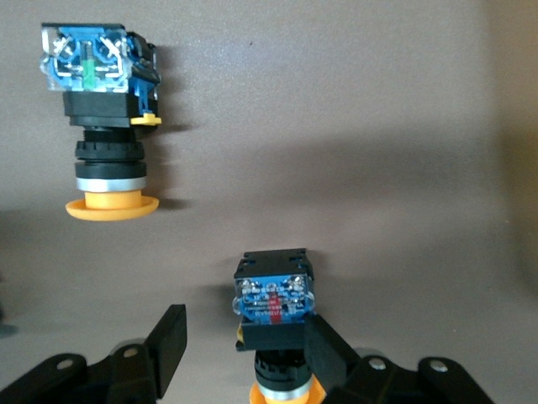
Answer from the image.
Operator: my fingertips and the yellow button at column 272, row 311, less than 0.54 in apart? (Y/N)
Robot: N.
